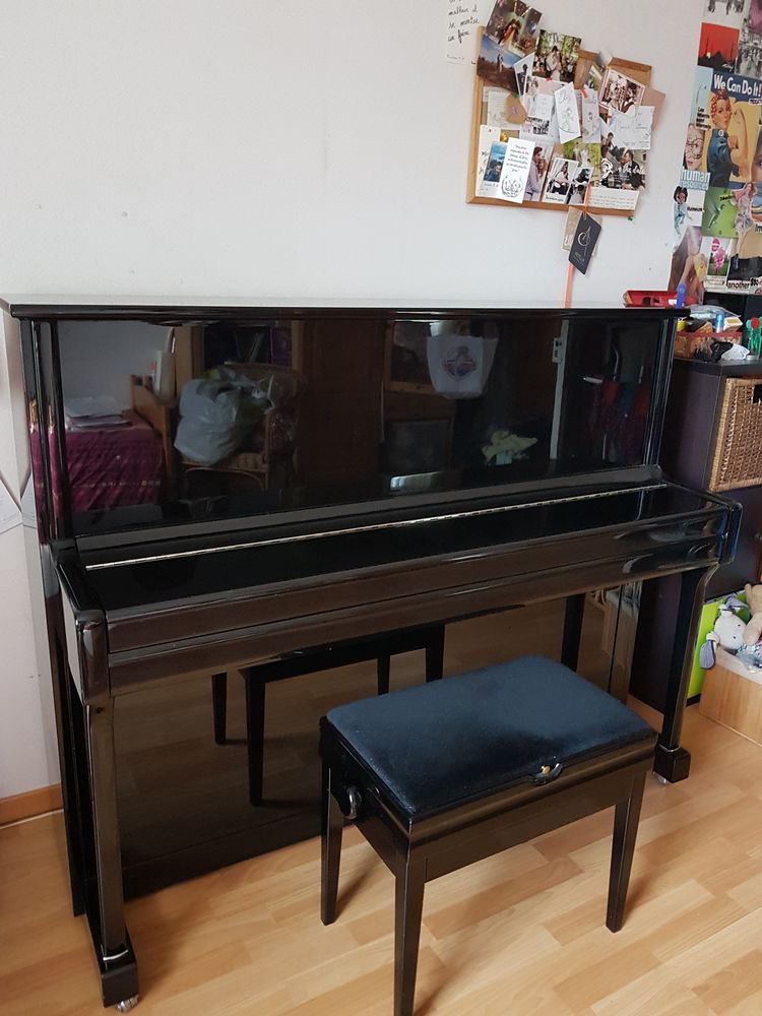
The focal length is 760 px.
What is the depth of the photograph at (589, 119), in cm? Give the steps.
Endpoints: (589, 89), (591, 143)
Actual size ≈ 14.9 cm
Apparent size = √((591 − 589)² + (143 − 89)²) = 54 px
Distance = focal length × actual size / apparent size = 760 × 14.9 / 54 = 209.7 cm
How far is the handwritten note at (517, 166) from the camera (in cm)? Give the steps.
Endpoints: (522, 139), (509, 202)
Actual size ≈ 16.9 cm
Apparent size = √((522 − 509)² + (202 − 139)²) = 64 px
Distance = focal length × actual size / apparent size = 760 × 16.9 / 64 = 200.7 cm
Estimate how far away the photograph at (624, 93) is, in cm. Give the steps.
Endpoints: (600, 87), (641, 99)
Actual size ≈ 12.1 cm
Apparent size = √((641 − 600)² + (99 − 87)²) = 43 px
Distance = focal length × actual size / apparent size = 760 × 12.1 / 43 = 213.9 cm
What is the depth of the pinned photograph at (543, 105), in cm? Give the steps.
Endpoints: (541, 78), (537, 139)
Actual size ≈ 16.3 cm
Apparent size = √((541 − 537)² + (139 − 78)²) = 61 px
Distance = focal length × actual size / apparent size = 760 × 16.3 / 61 = 203.1 cm
